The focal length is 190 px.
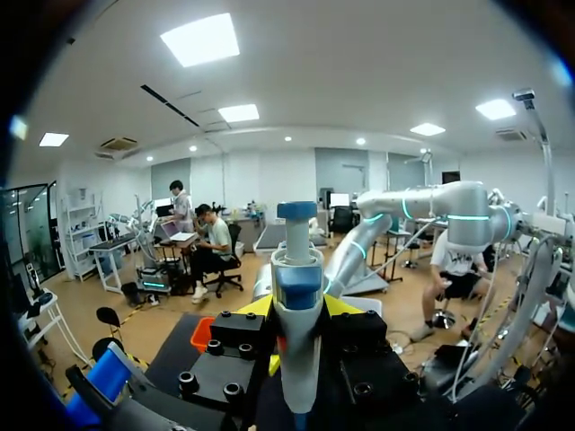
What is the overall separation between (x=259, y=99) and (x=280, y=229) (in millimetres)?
1939

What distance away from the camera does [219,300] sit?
2154mm

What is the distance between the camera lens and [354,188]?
212.58 inches

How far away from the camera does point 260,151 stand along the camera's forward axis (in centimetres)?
494.8

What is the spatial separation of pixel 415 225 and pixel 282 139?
354.9 cm

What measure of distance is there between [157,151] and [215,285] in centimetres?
352.7

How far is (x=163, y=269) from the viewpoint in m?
2.158

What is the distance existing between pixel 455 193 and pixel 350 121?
141.75 inches

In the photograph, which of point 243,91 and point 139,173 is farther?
point 139,173

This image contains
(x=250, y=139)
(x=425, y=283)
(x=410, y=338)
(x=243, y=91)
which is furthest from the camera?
(x=250, y=139)

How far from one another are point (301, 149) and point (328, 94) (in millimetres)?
2877

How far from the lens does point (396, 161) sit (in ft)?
17.307

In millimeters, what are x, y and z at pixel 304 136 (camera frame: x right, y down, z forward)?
(155, -2007, 3985)

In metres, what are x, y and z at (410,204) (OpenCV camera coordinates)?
(0.337, -0.062, 0.498)

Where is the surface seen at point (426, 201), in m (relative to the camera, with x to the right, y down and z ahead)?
(0.356, -0.064, 0.438)

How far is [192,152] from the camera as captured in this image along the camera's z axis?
4304mm

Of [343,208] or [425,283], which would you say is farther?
[343,208]

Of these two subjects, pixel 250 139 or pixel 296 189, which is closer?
pixel 250 139

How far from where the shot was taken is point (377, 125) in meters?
3.324

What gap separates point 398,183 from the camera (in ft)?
17.628

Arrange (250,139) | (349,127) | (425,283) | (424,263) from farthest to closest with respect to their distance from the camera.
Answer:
(250,139)
(349,127)
(424,263)
(425,283)

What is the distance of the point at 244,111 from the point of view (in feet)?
8.325

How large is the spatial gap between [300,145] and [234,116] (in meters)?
2.480
